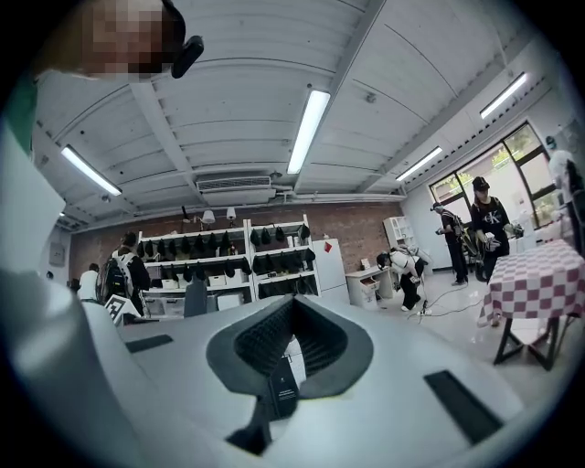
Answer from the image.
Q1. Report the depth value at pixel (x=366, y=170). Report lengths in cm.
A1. 294.0 cm

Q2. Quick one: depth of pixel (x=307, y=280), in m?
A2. 2.498 m

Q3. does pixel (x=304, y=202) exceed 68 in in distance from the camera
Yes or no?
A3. Yes

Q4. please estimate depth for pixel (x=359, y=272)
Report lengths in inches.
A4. 114.8 in

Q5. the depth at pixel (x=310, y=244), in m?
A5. 2.376 m

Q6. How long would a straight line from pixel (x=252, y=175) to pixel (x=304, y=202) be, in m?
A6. 1.321 m

